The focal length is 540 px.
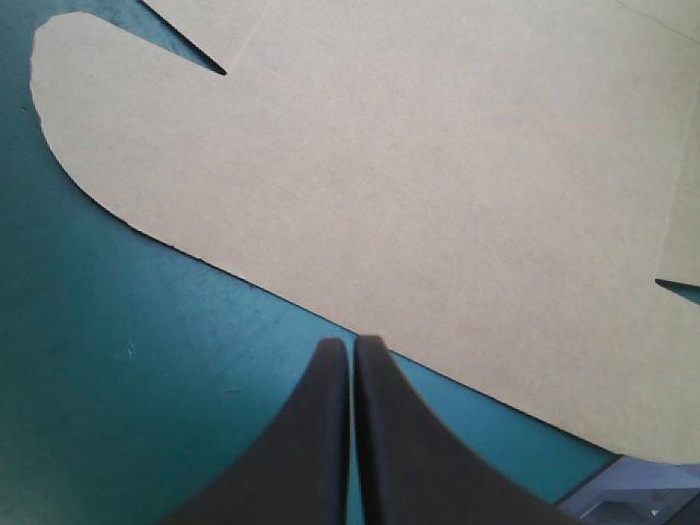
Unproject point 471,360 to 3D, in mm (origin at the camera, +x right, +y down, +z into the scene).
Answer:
(66, 66, 286)

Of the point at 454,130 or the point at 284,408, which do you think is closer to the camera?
the point at 284,408

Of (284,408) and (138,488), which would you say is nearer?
(284,408)

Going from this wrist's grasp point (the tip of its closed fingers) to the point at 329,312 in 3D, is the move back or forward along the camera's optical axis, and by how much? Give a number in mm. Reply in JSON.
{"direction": "forward", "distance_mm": 159}

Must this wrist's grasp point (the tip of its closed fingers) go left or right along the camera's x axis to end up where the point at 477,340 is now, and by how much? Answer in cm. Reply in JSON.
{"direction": "right", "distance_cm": 6.9}

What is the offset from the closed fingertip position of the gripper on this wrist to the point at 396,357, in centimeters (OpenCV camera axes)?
(2.5, 3.2, 16.0)

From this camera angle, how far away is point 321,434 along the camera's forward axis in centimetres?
7.9

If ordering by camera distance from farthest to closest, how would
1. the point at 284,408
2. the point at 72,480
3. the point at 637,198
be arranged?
the point at 637,198 > the point at 72,480 > the point at 284,408

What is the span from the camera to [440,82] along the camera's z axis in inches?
13.04

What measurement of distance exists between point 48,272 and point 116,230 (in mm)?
36

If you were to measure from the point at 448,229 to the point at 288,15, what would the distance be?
0.522 feet

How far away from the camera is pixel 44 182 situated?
0.273 meters

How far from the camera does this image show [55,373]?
0.250 meters

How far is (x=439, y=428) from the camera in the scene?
81 millimetres

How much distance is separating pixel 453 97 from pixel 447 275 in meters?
0.111

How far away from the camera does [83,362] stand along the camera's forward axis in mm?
253

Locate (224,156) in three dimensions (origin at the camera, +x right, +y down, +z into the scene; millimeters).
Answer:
(-65, -43, 293)

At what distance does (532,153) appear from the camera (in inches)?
12.94

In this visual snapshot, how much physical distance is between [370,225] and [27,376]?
0.179 metres

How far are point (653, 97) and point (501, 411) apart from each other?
0.230m

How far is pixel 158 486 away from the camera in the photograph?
245 mm

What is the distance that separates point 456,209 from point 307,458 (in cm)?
25.1

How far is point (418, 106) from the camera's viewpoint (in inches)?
12.75

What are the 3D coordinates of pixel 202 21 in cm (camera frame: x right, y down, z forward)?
(-8.2, -12.3, 31.3)

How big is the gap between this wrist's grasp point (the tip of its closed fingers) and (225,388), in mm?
158

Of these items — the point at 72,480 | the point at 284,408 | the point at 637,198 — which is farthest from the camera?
the point at 637,198
